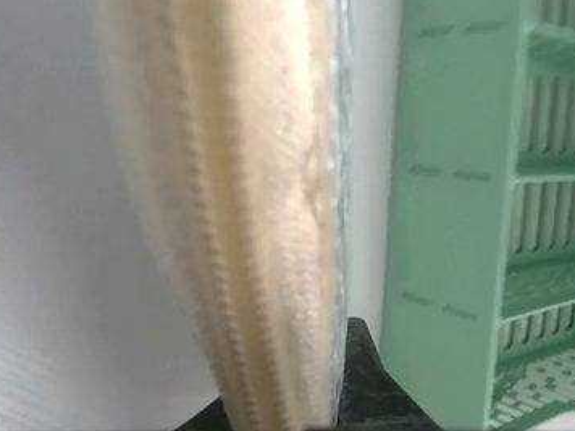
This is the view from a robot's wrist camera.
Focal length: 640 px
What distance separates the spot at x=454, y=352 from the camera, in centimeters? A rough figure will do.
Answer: 36
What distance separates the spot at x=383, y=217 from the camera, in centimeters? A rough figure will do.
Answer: 40
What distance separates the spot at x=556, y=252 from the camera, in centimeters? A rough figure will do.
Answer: 52
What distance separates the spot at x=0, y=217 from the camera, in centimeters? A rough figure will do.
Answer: 27
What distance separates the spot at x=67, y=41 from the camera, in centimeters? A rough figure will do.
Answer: 28
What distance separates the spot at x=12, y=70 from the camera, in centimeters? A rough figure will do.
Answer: 27
